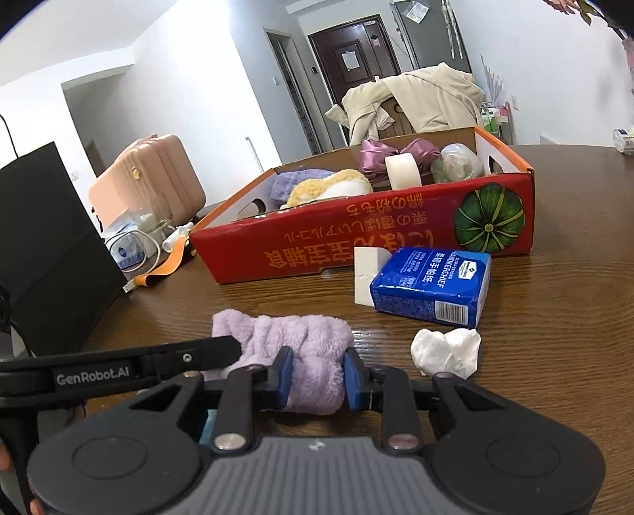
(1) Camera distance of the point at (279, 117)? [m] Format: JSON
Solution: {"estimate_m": 2.65}
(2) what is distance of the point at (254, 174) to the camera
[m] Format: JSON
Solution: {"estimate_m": 2.81}
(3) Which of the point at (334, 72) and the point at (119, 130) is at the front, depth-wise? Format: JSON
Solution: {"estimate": "point at (119, 130)"}
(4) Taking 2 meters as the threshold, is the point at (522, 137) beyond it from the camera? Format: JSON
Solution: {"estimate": false}
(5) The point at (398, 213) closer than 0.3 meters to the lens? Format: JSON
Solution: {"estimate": true}
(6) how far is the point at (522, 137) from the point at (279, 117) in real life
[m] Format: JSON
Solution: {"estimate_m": 2.30}
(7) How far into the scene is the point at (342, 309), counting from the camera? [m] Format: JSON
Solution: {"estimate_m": 0.22}
